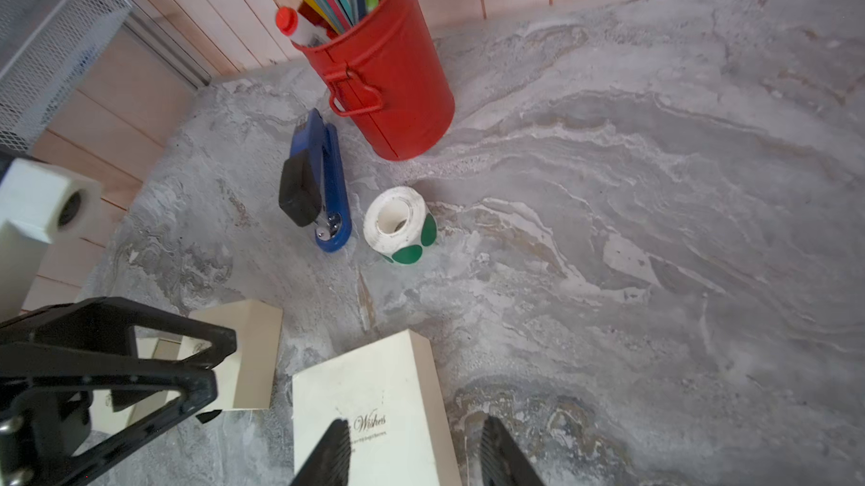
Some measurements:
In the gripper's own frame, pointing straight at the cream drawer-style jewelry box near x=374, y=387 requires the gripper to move down.
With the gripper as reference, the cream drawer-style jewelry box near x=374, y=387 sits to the left.
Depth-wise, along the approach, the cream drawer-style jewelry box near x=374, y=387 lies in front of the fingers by 80 millimeters.
